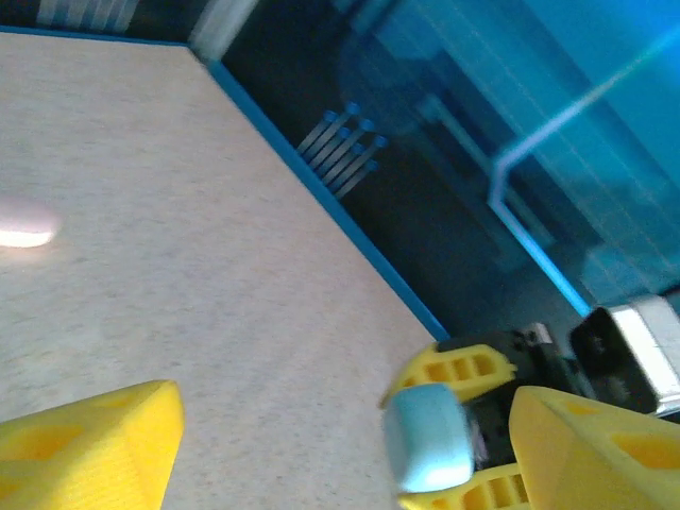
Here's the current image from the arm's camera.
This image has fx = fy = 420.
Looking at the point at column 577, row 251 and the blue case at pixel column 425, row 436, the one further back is the point at column 577, row 251.
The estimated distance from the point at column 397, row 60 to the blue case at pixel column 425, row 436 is 60.7 centimetres.
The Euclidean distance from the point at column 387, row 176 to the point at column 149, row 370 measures 48.7 centimetres.
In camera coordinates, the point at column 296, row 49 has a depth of 69.6 centimetres.
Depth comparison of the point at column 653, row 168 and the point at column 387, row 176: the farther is the point at column 387, row 176.
